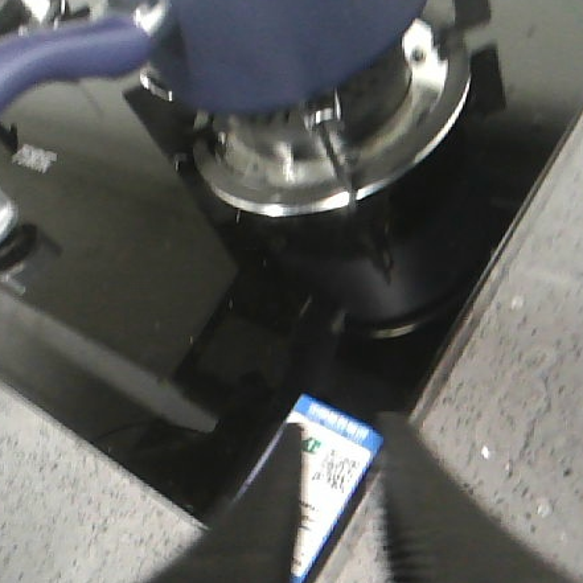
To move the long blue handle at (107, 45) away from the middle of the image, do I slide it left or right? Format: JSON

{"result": "left"}

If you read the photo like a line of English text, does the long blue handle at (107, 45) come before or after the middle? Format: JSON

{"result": "before"}

